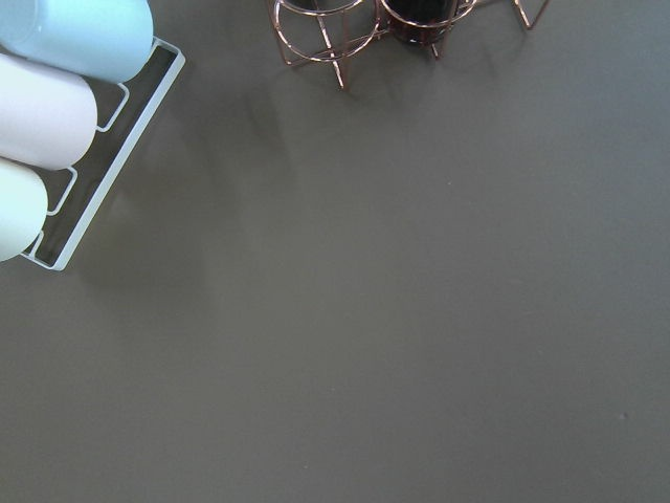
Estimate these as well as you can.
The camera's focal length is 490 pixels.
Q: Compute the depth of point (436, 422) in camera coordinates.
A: 34.8 cm.
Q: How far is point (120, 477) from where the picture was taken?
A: 36.4 cm.
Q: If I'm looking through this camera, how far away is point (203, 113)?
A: 41.5 cm.
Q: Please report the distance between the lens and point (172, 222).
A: 40.2 cm.
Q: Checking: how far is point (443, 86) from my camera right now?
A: 39.2 cm.
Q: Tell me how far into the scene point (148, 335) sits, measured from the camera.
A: 38.3 cm.
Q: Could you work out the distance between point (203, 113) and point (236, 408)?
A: 24.3 cm.
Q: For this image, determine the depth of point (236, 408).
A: 36.6 cm.
